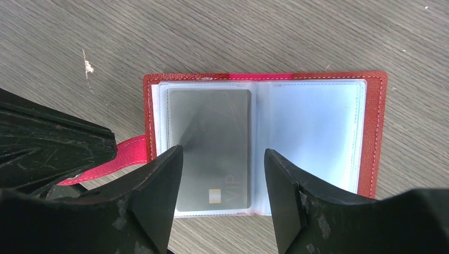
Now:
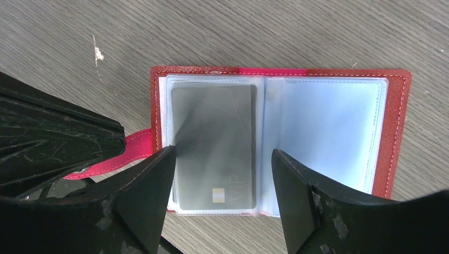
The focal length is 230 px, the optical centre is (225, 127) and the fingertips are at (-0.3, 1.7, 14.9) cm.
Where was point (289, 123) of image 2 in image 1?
[277, 124]
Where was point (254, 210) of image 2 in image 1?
[249, 210]
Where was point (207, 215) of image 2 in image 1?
[203, 216]
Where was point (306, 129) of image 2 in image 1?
[292, 130]
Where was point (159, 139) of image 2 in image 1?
[153, 145]
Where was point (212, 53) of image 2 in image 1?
[196, 62]
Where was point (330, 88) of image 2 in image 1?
[314, 90]
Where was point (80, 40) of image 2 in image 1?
[71, 54]
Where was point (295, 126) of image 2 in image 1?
[283, 127]
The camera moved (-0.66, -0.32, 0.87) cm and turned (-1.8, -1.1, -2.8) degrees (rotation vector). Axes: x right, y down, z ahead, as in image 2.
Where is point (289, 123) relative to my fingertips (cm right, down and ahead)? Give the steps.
In image 1: (277, 124)
Lens distortion: small
Corrected for the turn = (277, 124) rotated by (1.8, 1.1, 2.8) degrees = (282, 119)
Disparity in x = 282 − 289 = -7 px, too small to triangulate
Depth ≈ 14.8 cm
Right of the camera = (x − centre x) × depth / focal length = (289 − 225) × 14.8 / 230 = 4.1 cm
Down from the camera = (y − centre y) × depth / focal length = (123 − 127) × 14.8 / 230 = -0.3 cm
Offset = (right, down, depth) − fingertips = (4.1, -0.3, 14.8) − (-0.3, 1.7, 14.9) = (4.4, -2.0, -0.1) cm
If I closed now, would that point be between the fingertips? maybe
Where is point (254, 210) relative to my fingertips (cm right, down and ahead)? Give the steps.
In image 1: (249, 210)
Lens distortion: small
Corrected for the turn = (249, 210) rotated by (1.8, 1.1, 2.8) degrees = (249, 203)
Disparity in y = 203 − 210 = -7 px, too small to triangulate
Depth ≈ 16.2 cm
Right of the camera = (x − centre x) × depth / focal length = (254 − 225) × 16.2 / 230 = 2.0 cm
Down from the camera = (y − centre y) × depth / focal length = (210 − 127) × 16.2 / 230 = 5.8 cm
Offset = (right, down, depth) − fingertips = (2.0, 5.8, 16.2) − (-0.3, 1.7, 14.9) = (2.3, 4.1, 1.3) cm
If I closed now, would that point be between the fingertips? no
